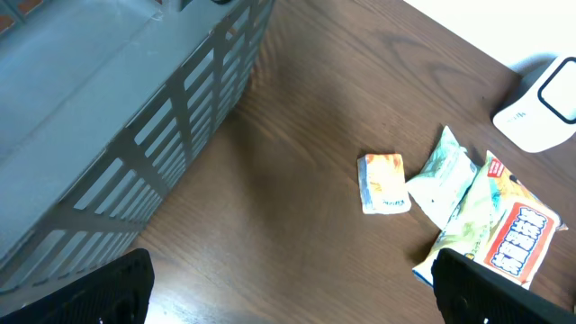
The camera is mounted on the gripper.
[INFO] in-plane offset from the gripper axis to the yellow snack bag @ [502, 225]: right 26.1 centimetres, down 15.3 centimetres
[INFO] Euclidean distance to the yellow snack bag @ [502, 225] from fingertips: 37.1 centimetres
